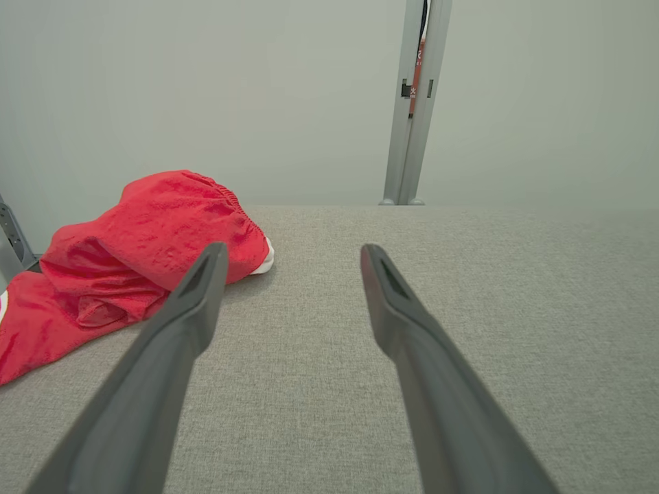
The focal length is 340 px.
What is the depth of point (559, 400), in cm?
21.7
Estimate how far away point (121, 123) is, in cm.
73.4
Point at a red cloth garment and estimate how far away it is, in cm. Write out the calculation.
Location: (117, 259)
Opposite edges: (67, 225), (113, 331)
Size in pixels = √((113 − 67)² + (331 − 225)²) = 116 px
True size ≈ 9.5 cm
Depth = focal length × true size / size in pixels = 340 × 9.5 / 116 = 27.8 cm
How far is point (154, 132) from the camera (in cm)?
74.0
